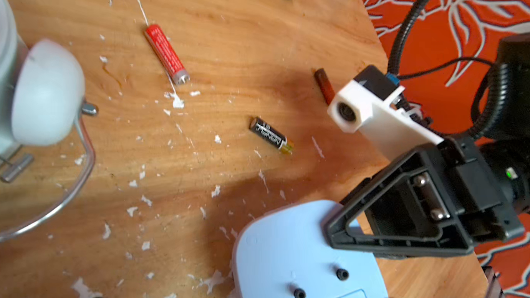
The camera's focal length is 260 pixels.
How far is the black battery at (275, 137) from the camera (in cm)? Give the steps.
True size ~ 5.0 cm
Edges: (250, 120), (291, 149)
Size in pixels = sqrt((291 - 250)**2 + (149 - 120)**2) = 50 px
Distance from the camera = focal length * true size / size in pixels = 260 * 5.0 / 50 = 26.0 cm
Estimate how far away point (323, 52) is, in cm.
40.7
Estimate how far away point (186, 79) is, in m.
0.216
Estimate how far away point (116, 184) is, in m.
0.164
